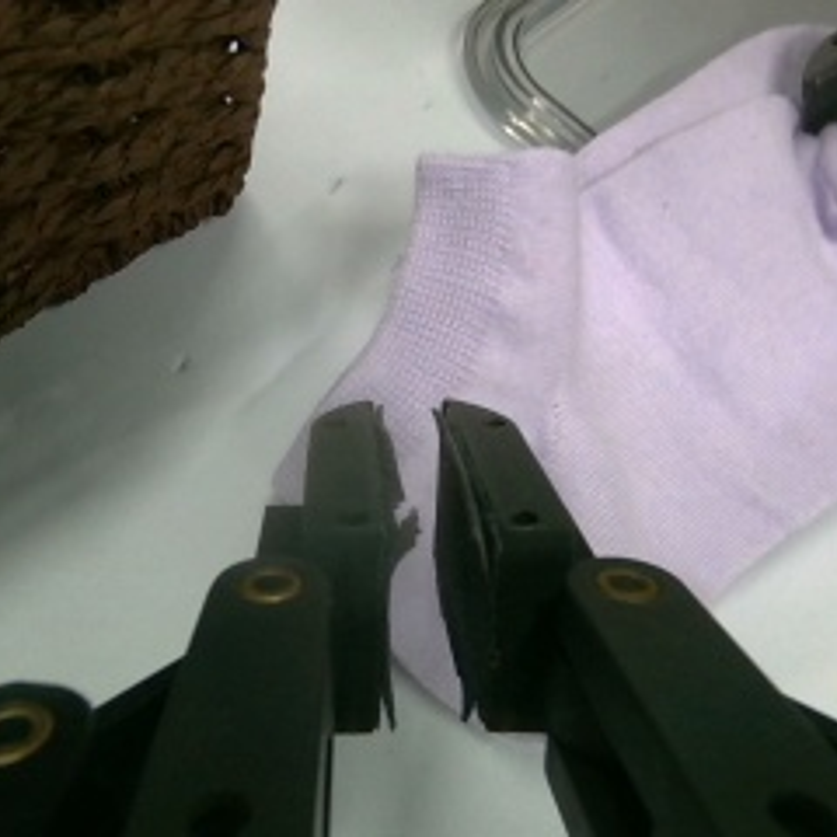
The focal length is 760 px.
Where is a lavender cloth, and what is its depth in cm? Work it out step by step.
Position in the image: (723, 319)
Opposite edges: (599, 136), (770, 548)
Size in pixels = sqrt((770 - 599)^2 + (548 - 136)^2) = 446 px
True size: about 9.5 cm
Distance from the camera = focal length * true size / size in pixels = 760 * 9.5 / 446 = 16.2 cm
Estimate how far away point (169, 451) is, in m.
0.132
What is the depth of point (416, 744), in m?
0.121
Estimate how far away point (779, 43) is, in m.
0.188
